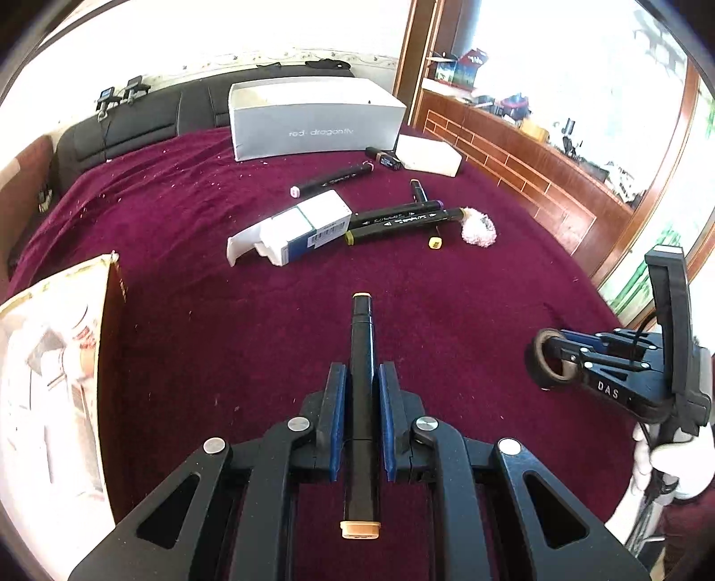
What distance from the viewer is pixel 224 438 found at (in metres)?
0.14

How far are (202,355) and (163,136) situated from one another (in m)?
1.37

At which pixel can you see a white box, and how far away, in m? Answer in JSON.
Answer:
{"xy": [429, 154], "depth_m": 0.402}

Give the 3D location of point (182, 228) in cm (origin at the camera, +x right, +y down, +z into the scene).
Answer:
(-19.9, -8.4, 25.6)

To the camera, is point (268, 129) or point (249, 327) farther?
point (268, 129)

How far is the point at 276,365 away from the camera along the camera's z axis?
181mm

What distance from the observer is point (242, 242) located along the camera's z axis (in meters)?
0.22

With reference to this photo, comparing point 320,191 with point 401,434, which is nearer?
point 401,434

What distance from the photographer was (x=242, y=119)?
1.006 ft

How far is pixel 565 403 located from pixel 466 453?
207mm

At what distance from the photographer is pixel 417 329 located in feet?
0.71

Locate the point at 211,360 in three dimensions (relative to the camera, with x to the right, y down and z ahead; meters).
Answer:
(-0.105, 0.041, 0.173)

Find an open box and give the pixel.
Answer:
(53,357)

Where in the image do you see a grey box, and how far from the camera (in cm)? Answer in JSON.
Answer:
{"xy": [313, 120], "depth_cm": 35.2}

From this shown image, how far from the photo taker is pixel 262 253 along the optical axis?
23.1 centimetres

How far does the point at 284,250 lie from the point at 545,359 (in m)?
0.25

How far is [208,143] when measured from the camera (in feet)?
1.34

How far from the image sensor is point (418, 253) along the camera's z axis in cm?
27.8

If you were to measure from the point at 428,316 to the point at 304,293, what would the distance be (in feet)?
0.35

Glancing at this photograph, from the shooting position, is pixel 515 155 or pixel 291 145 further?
pixel 515 155
